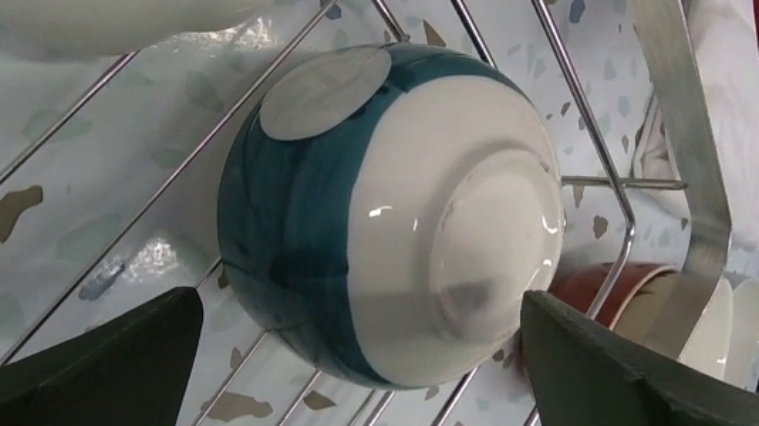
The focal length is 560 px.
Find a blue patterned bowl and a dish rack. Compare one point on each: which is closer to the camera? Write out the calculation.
Blue patterned bowl: at (391, 220), depth ≈ 13.3 cm
Dish rack: at (688, 128), depth ≈ 17.1 cm
Comparison: 13.3 < 17.1
Closer to the camera: blue patterned bowl
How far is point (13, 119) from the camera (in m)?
0.151
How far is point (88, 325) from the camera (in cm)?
17.5
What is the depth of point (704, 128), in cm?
16.7
